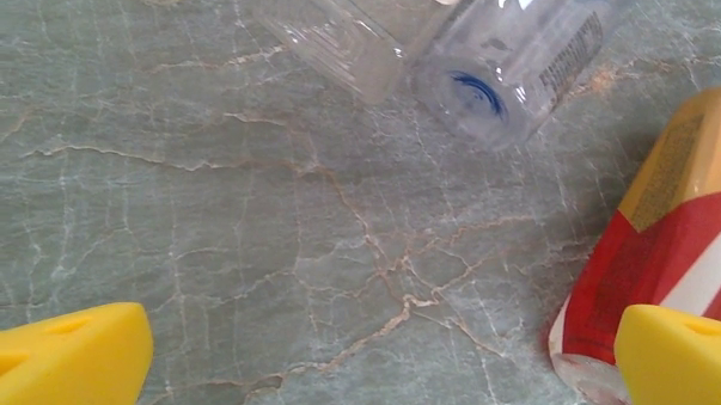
1. If a banner gradually covered the image from the top down, which of the blue-tinted bottle at (550, 8) or the red-and-yellow bottle at (652, 235) would be hidden first? Format: JSON
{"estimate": "the blue-tinted bottle"}
2. Turning the camera which way, right or left, would succeed in moving the blue-tinted bottle at (550, 8) toward the centre of the frame? Format: JSON
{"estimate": "right"}
3. Turning the camera which way, right or left, would succeed in moving the red-and-yellow bottle at (652, 235) toward the centre of the frame? Format: JSON
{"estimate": "right"}
